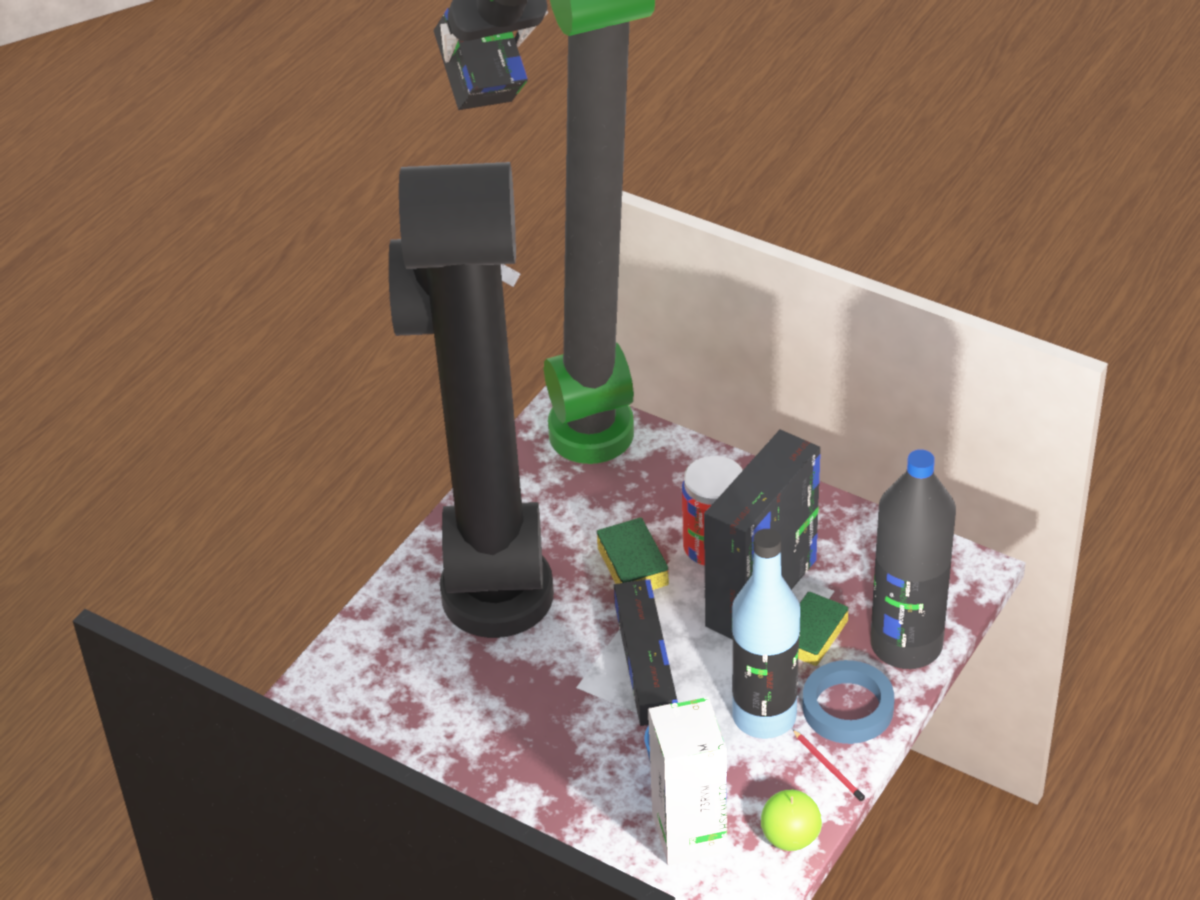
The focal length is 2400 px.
Input: quick q: the bottle seen at (765, 646) under 1 meter from the cam? Answer yes or no.
Output: no
Input: Estimate how far from the lens the spot at pixel (623, 566) is. I need it in m.
Output: 2.96
Input: Tell me if the spot at pixel (1143, 598) is nearer to the camera than 9 meters. Answer yes or no.
Output: yes
Input: Let me know how far beyond the spot at pixel (647, 719) the spot at pixel (701, 177) sits along the viewing direction. I need it in m.
Output: 1.82
Input: How far are the pencil seen at (830, 766) and the box seen at (644, 647) from each other, in m?
Output: 0.27
Input: Can you tell how far the pencil seen at (830, 766) is from the camera, in m?
Output: 2.76
Input: Could you check if the box seen at (644, 647) is closer to the camera than 4.7 meters? Answer yes or no.
Output: yes
Input: From the camera, how far is the spot at pixel (461, 196), in m?
Output: 2.48
